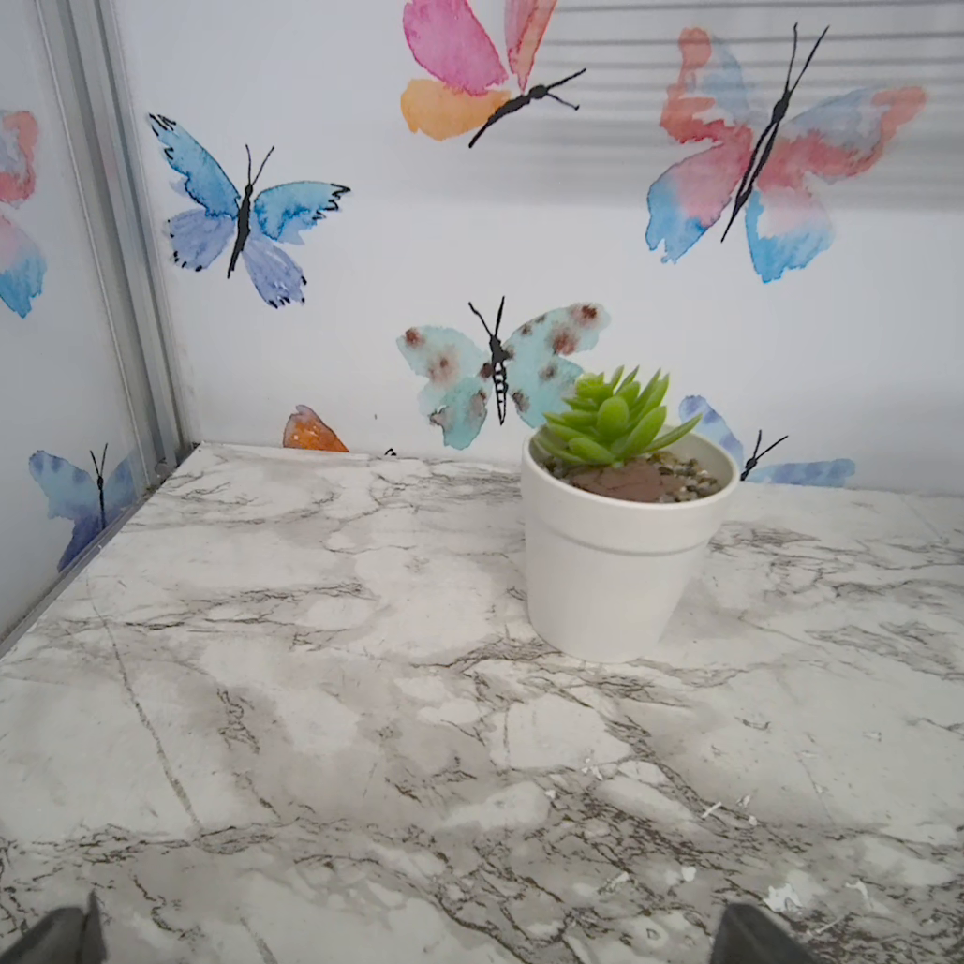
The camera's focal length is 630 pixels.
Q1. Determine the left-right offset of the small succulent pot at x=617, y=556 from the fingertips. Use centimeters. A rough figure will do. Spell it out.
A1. ten centimetres to the right

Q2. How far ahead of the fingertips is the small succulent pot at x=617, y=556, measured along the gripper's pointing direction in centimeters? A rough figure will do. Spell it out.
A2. eighteen centimetres

